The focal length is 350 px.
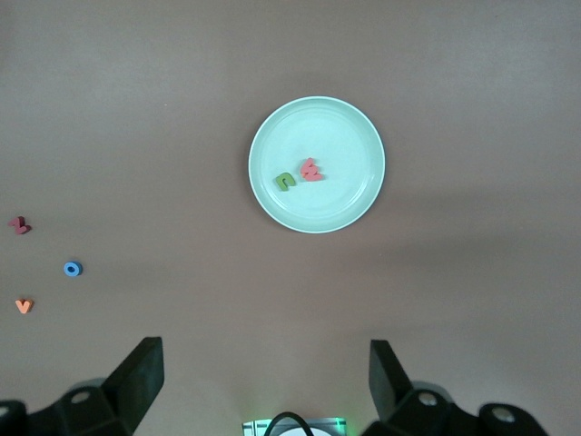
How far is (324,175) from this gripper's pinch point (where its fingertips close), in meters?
0.395

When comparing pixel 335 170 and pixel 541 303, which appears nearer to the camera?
pixel 335 170

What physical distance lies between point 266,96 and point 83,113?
271 millimetres

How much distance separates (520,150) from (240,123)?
426mm

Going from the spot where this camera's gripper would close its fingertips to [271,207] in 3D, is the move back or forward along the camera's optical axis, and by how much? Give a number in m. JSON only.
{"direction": "forward", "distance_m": 0.371}

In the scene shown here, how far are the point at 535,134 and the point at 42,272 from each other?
814mm

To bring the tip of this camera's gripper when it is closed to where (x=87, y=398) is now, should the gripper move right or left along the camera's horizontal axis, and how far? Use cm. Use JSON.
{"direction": "left", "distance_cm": 5.1}

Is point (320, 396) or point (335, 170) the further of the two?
point (320, 396)

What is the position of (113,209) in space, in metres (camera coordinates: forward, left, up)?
(0.551, 0.282, 0.016)

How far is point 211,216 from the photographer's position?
21.85 inches

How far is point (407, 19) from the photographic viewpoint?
482mm

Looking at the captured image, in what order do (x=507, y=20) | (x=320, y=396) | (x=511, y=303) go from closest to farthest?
(x=507, y=20)
(x=511, y=303)
(x=320, y=396)

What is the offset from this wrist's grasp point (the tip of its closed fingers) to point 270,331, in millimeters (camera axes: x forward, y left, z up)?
(446, 29, -136)

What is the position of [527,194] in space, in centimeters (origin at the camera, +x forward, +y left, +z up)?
(54.8, -37.0, 3.9)

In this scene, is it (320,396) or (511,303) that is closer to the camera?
(511,303)

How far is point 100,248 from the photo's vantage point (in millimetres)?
568

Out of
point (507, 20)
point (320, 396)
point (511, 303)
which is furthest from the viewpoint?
point (320, 396)

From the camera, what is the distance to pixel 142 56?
19.39 inches

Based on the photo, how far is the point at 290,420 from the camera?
658mm

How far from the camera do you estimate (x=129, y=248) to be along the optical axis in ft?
1.865

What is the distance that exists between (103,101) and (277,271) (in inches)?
14.44

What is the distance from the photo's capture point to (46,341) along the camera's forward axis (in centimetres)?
61.4

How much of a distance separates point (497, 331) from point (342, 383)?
28.8cm

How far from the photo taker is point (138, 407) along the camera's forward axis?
0.414ft

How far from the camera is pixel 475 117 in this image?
51.7cm

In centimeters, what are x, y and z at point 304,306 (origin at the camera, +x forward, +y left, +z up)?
(59.7, -2.0, -14.8)

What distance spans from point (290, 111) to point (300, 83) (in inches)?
1.77
